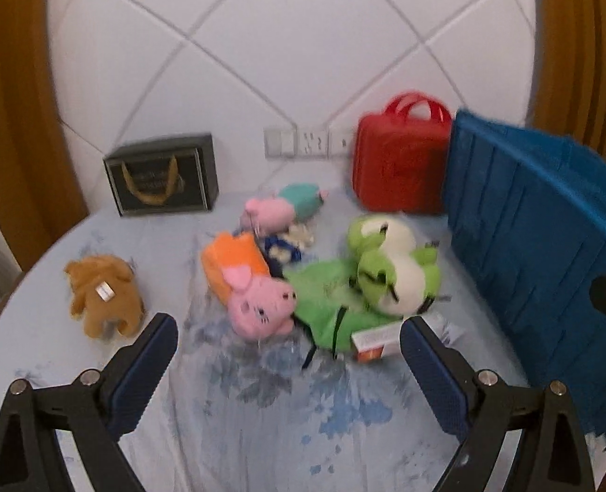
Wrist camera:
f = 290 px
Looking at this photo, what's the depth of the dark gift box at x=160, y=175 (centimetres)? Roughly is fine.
Roughly 61 centimetres
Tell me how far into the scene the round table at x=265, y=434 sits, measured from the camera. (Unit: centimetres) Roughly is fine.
Roughly 30 centimetres
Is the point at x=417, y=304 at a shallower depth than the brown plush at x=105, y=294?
No
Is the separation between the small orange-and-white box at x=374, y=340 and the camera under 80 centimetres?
Yes
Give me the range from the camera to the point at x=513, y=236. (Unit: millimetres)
Roughly 327 millimetres
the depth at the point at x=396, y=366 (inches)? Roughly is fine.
Roughly 15 inches
